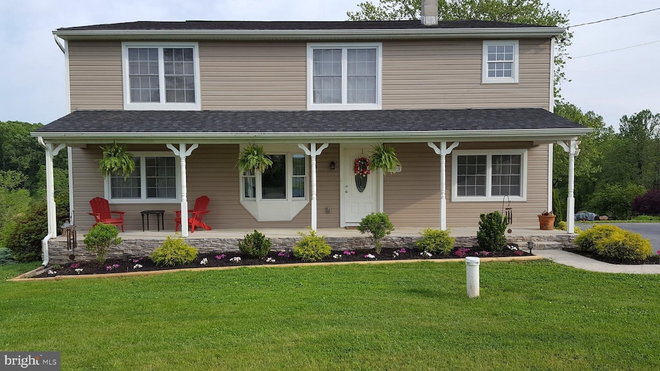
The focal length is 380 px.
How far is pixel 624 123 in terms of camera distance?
35594 millimetres

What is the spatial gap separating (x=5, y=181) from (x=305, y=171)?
25.1 meters

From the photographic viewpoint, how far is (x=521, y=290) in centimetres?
565

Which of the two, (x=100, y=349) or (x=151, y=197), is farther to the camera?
(x=151, y=197)

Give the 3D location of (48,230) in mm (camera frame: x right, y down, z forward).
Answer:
(-6199, 987, 8344)

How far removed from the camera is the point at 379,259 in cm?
784

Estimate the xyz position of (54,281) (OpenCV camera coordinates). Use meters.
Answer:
(-4.99, 1.75, 6.86)

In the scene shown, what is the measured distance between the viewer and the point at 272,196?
9.87 meters

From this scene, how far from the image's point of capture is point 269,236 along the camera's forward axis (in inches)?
342

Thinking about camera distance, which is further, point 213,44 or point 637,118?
point 637,118

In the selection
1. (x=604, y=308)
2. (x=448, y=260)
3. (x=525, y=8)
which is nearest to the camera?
(x=604, y=308)

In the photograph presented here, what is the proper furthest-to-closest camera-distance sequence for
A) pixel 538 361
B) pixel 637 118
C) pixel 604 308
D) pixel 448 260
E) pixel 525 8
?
pixel 637 118 > pixel 525 8 > pixel 448 260 > pixel 604 308 > pixel 538 361

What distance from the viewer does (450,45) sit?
996cm

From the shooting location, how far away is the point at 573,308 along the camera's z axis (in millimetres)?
4891

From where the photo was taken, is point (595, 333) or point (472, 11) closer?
point (595, 333)

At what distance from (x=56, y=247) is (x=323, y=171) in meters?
6.22

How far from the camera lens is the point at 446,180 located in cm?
1002

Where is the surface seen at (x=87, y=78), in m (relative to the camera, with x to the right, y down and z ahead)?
(-6.19, -2.72, 9.66)

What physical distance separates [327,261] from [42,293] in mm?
4848

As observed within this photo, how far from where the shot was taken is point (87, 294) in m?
5.89

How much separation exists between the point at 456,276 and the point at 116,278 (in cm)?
611

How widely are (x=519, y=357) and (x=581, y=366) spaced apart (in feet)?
1.65

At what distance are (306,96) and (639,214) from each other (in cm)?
2649
